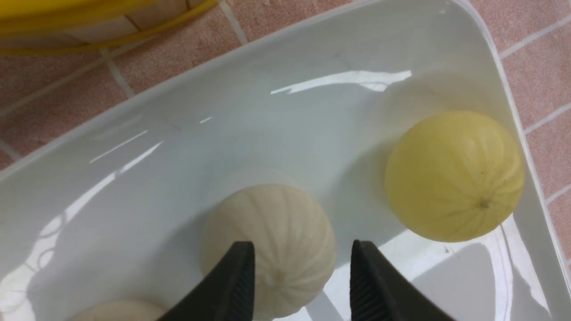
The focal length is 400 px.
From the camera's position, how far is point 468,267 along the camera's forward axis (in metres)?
0.194

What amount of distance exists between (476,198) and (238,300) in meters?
0.091

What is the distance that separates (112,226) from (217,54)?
3.08 inches

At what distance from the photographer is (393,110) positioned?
171 mm

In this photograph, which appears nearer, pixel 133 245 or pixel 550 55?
pixel 133 245

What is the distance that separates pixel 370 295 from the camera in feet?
0.352

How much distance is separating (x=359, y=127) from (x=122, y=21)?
3.87 inches

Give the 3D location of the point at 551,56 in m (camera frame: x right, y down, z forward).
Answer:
(0.126, -0.052, 0.193)

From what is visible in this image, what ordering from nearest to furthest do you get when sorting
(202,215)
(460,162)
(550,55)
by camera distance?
(460,162), (202,215), (550,55)

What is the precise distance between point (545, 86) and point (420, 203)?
0.340ft

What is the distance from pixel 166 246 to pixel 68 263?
36mm

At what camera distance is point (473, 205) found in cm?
14.4

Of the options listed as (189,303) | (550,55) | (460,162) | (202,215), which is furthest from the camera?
(550,55)

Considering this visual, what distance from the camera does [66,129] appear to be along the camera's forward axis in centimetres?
15.1

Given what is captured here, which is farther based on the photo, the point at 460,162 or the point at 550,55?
the point at 550,55

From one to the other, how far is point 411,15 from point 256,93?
65 mm

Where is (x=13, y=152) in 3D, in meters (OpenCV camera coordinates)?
(-0.100, -0.005, 0.148)

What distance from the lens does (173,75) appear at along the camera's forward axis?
156 mm

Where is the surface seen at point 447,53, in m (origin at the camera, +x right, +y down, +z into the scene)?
(0.063, -0.044, 0.160)

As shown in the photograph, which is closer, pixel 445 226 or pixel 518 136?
pixel 445 226

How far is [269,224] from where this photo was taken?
0.129 meters

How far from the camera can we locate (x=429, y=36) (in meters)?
0.157

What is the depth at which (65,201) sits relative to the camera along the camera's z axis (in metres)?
0.149
